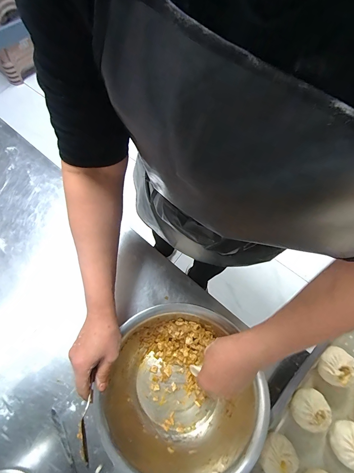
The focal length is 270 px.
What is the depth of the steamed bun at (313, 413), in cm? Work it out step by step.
Opposite edges: (312, 387), (312, 432)
Physical size ≈ 7.9 cm
Size in pixels = 432 − 387 = 45 px
Distance from the camera = focal length × physical size ÷ size in pixels = 270 × 7.9 ÷ 45 = 47.4 cm
